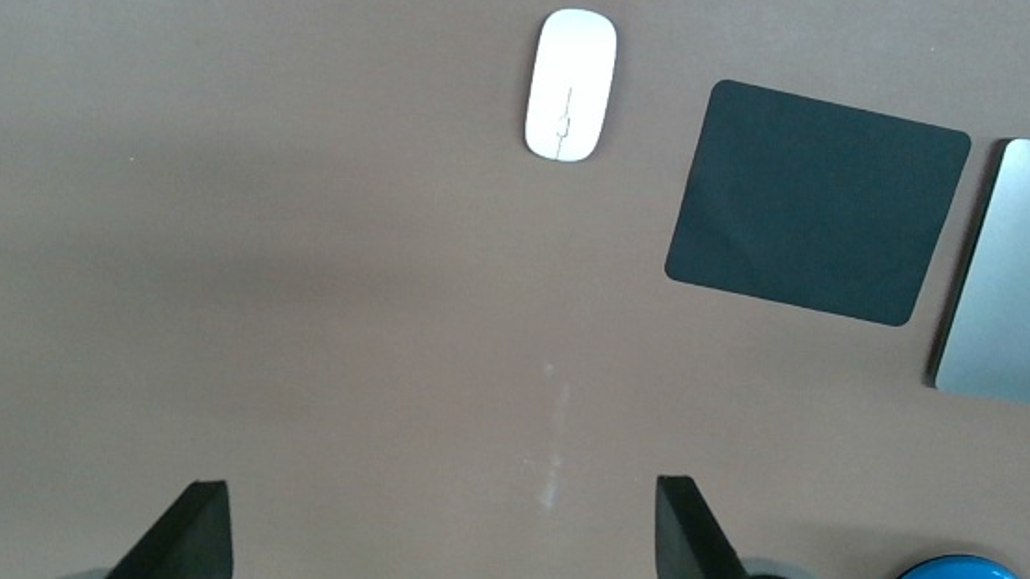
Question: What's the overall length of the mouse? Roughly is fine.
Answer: close to 4 inches

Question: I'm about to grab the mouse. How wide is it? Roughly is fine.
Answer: 2 inches

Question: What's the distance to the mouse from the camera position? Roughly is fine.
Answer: Looks like 21 inches.

